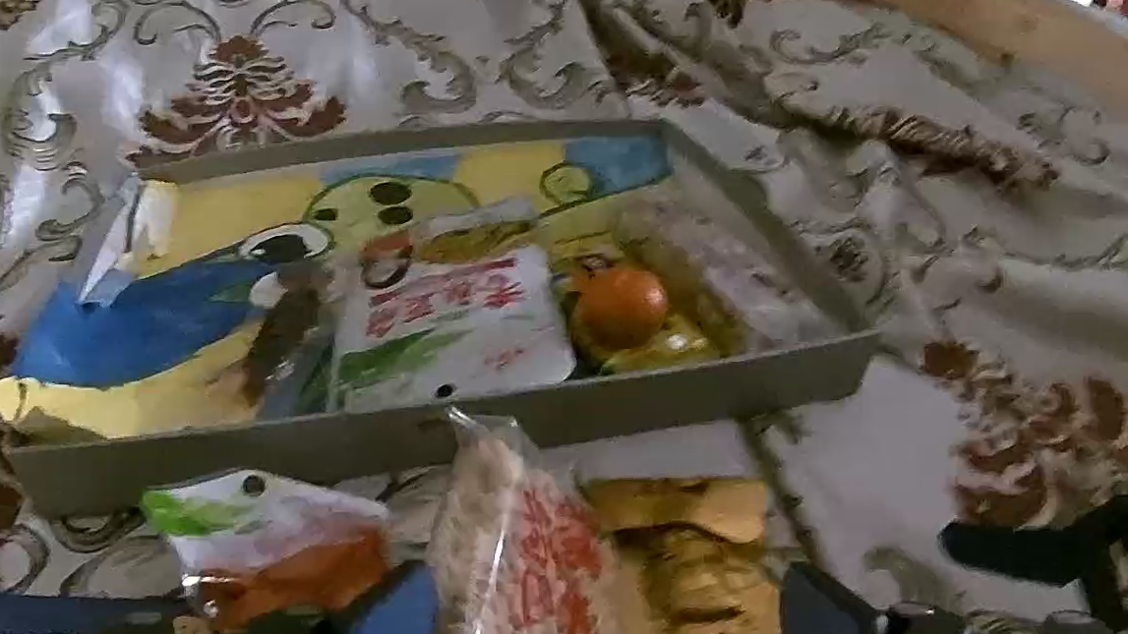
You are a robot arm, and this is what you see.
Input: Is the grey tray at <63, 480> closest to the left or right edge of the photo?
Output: left
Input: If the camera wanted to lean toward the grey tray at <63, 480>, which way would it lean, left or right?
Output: left
